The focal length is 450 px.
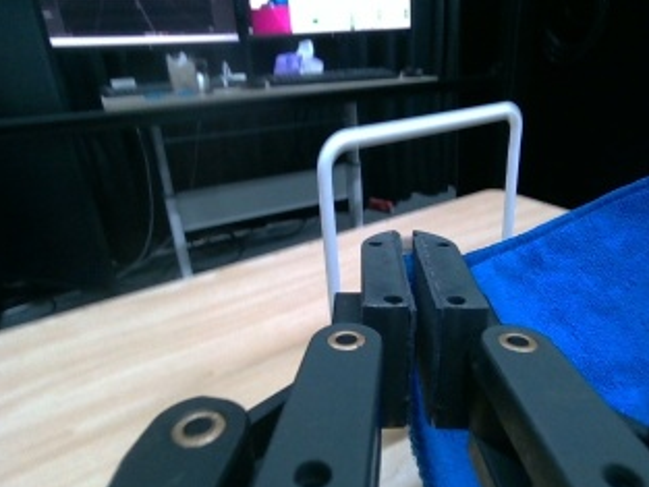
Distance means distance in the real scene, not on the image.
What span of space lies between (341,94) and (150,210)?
109.5 cm

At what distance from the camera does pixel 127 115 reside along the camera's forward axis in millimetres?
987

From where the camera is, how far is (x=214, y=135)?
2.007m

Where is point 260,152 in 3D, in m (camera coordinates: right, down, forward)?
(-0.293, -0.422, 2.107)

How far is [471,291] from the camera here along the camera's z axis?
8.2cm

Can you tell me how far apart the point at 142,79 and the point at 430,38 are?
1.457 meters

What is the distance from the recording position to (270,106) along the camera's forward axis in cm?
112.6

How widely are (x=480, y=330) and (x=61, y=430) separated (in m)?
0.342

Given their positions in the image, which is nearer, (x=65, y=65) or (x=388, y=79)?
(x=388, y=79)

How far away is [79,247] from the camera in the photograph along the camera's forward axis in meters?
1.515

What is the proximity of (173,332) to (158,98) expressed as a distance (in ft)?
3.140

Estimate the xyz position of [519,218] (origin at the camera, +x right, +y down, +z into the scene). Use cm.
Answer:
(27.0, -3.4, 60.1)

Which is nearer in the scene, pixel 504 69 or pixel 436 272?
pixel 436 272

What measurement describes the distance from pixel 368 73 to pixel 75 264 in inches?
45.71

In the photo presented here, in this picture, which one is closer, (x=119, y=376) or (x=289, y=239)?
(x=119, y=376)

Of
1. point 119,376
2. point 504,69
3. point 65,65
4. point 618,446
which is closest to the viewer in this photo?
point 618,446

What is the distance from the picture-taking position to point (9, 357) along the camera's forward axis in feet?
1.322

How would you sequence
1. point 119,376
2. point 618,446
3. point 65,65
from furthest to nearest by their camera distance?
1. point 65,65
2. point 119,376
3. point 618,446

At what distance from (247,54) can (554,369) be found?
2.064m

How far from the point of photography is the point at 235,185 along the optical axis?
5.762 feet

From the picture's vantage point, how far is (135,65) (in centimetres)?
173.6

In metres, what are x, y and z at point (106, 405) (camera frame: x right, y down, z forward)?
(-0.159, 0.119, 0.341)

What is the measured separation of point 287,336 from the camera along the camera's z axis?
1.313ft
